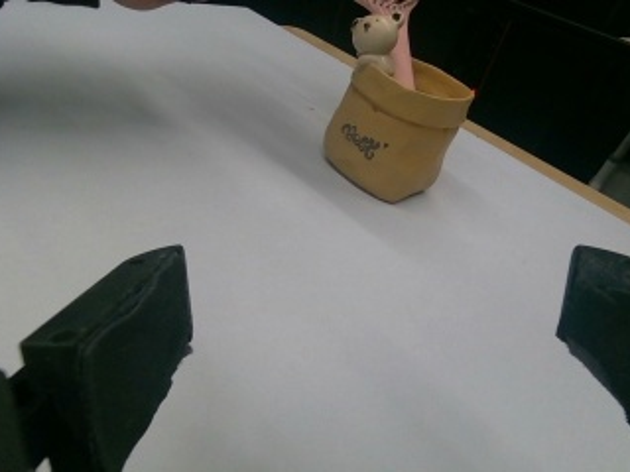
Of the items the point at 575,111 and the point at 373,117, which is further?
the point at 575,111

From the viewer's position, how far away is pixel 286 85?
1.375 ft

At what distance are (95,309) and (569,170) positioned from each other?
1796 millimetres

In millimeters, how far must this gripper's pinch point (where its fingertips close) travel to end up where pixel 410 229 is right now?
165

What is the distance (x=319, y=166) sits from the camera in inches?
12.09

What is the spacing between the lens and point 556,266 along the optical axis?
0.274 meters

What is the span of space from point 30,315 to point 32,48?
0.281 meters

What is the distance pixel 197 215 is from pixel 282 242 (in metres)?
0.048

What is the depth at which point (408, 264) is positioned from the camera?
24.0 centimetres

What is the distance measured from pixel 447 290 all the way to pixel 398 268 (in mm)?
29

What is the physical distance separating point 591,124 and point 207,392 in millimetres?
1709

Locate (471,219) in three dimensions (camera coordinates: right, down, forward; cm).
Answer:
(11.2, -1.2, 29.8)

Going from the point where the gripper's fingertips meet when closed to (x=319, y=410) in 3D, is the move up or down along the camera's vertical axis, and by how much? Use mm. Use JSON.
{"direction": "down", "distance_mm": 58}

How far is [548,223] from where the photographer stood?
1.053 ft

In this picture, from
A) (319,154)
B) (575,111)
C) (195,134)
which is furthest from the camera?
(575,111)

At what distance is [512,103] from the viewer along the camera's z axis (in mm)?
1693

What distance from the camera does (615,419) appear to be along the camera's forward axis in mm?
184

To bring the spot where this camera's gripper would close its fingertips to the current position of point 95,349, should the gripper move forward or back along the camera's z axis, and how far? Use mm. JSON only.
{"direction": "back", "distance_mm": 52}

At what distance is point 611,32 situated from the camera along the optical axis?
1.260 metres

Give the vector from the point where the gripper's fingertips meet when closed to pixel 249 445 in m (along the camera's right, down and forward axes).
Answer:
(-0.037, 0.064, 0.033)

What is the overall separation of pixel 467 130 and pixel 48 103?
0.403 metres

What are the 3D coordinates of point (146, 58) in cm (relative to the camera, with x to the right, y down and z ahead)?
(-14.9, -15.9, 38.9)

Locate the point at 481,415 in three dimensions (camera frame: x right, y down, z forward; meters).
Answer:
(0.069, 0.074, 0.172)

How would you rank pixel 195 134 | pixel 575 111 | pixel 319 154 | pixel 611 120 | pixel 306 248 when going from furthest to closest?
pixel 575 111 > pixel 611 120 > pixel 319 154 > pixel 195 134 > pixel 306 248

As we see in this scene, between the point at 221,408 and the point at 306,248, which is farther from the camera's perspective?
the point at 306,248

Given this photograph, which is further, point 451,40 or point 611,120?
point 451,40

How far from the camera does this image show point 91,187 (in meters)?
0.232
